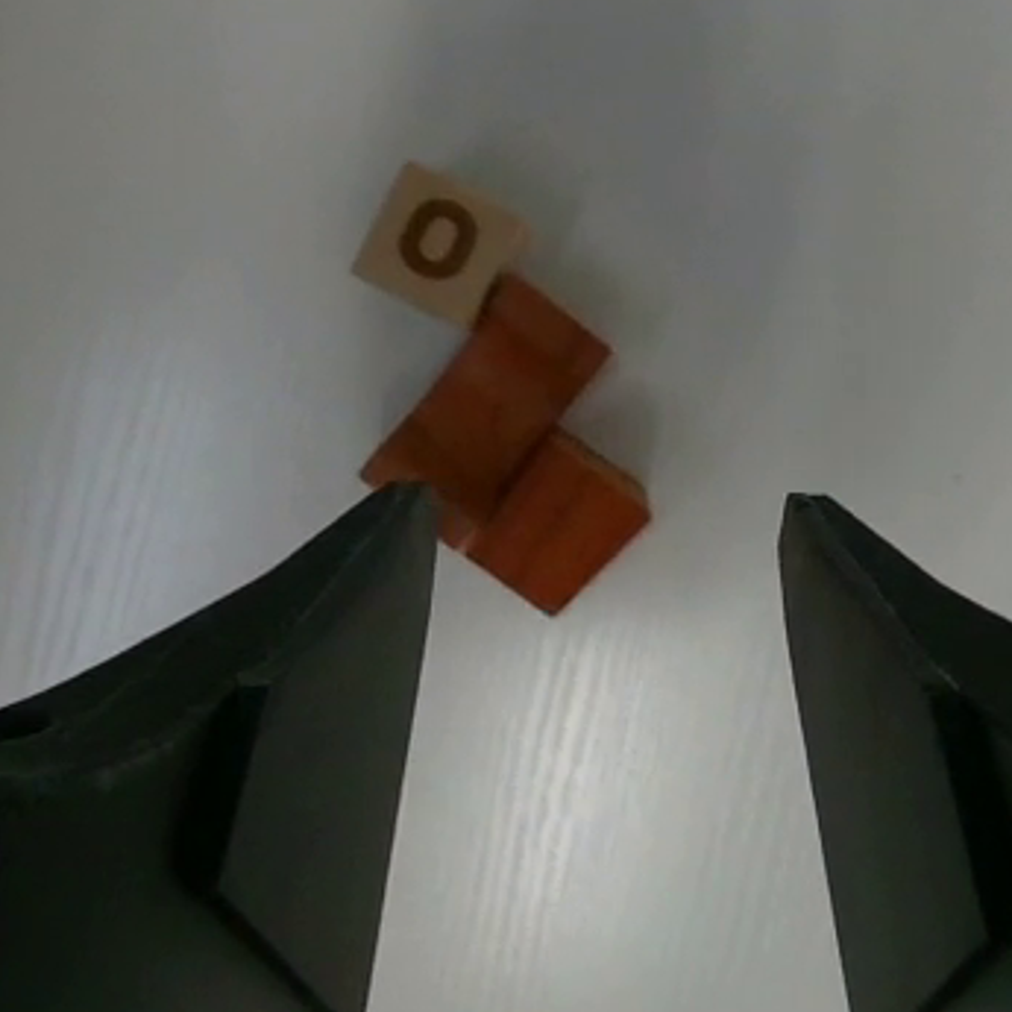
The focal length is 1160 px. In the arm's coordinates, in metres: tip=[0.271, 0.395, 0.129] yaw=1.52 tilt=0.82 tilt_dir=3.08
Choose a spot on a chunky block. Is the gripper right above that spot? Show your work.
Chunky block: at (441, 242)
Where the gripper would land: (594, 444)
Error right in the image ≈ -0.034 m
Error up in the image ≈ 0.046 m
Image right, in the arm's axes = (cos(yaw), sin(yaw)) = (cos(1.52), sin(1.52)) = (0.051, 0.999)
Image up, in the arm's axes = (-sin(yaw), cos(yaw)) = (-0.999, 0.051)
Move = error right * image right + error up * image up = -0.034 * (0.051, 0.999) + 0.046 * (-0.999, 0.051) = (-0.048, -0.032) m
Target = tip + move = (0.271, 0.395) + (-0.048, -0.032) = (0.223, 0.363) m
Length of the move = sqrt((-0.048)^2 + (-0.032)^2) = 0.058 m
Lined up (within 0.02 m)? 0.058 >= 0.02, so no
